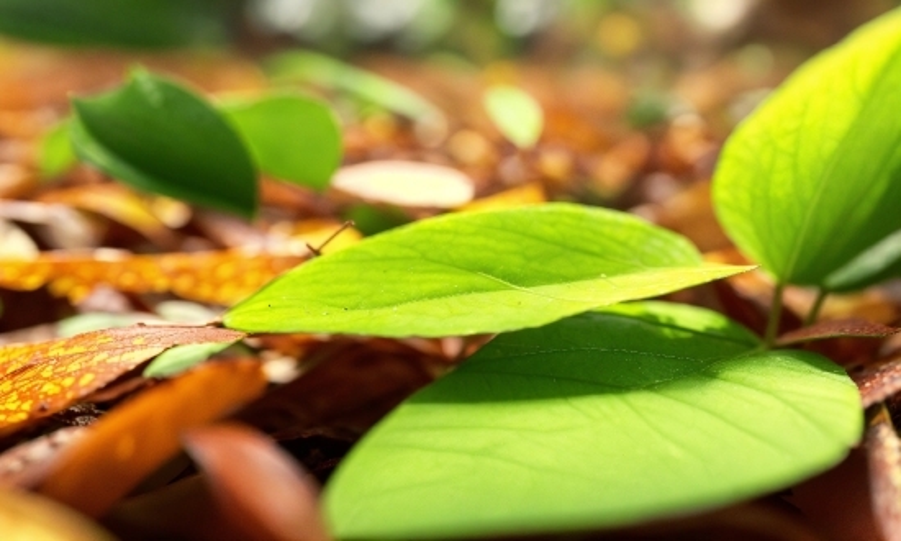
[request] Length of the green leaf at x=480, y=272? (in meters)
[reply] 0.074 meters
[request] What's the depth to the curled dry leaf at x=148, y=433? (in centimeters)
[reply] 14.6 centimeters
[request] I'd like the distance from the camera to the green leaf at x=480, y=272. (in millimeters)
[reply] 177 millimeters
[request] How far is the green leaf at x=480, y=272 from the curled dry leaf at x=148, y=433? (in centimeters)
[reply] 5.3 centimeters
